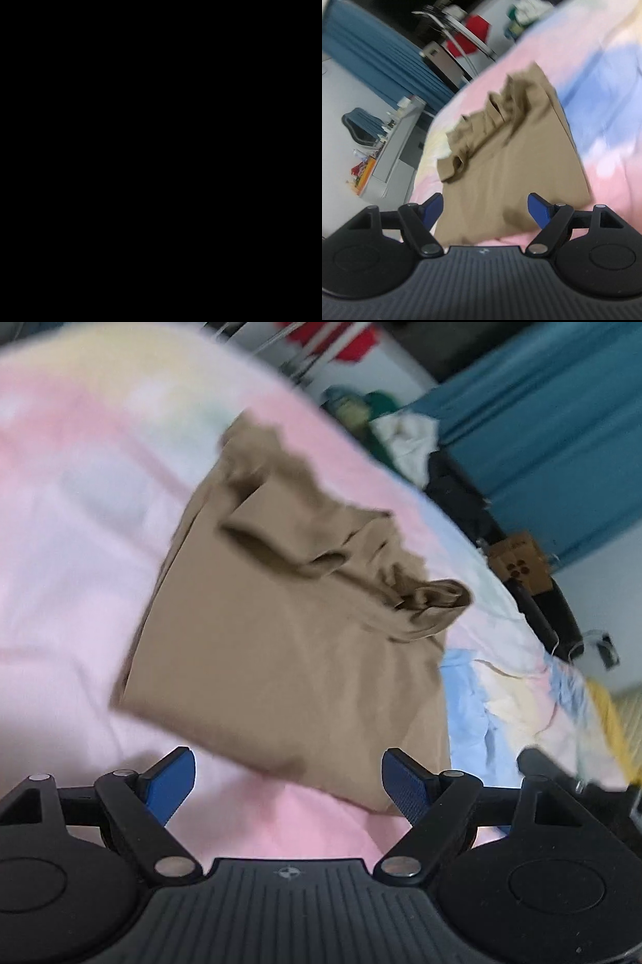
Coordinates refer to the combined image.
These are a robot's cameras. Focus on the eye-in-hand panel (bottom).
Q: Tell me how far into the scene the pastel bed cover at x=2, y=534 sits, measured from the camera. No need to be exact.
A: 0.14 metres
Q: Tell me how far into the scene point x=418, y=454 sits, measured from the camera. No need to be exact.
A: 1.20 metres
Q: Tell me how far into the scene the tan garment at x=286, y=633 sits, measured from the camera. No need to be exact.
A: 0.26 metres
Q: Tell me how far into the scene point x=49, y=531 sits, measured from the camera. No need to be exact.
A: 0.17 metres
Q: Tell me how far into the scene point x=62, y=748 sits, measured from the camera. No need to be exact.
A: 0.14 metres
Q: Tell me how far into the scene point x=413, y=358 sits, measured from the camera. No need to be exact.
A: 1.32 metres
